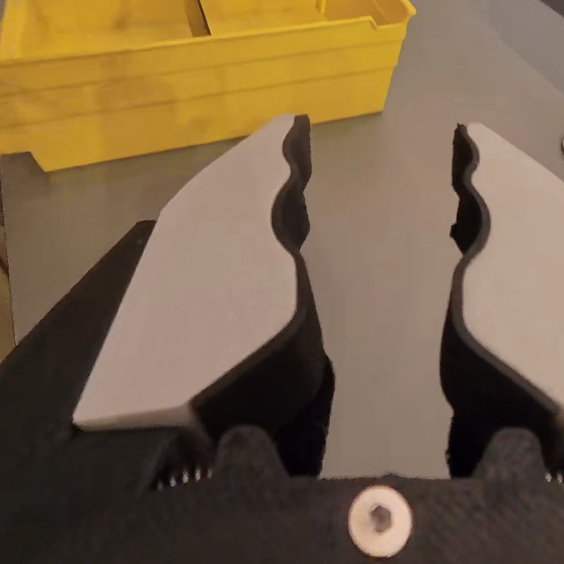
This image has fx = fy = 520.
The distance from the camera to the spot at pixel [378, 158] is 16 inches.
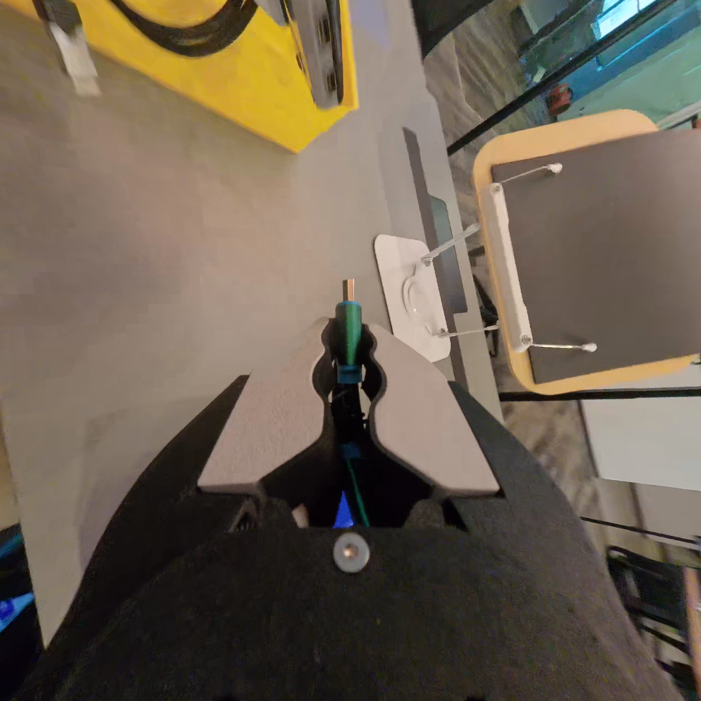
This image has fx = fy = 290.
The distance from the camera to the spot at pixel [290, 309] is 14 inches.
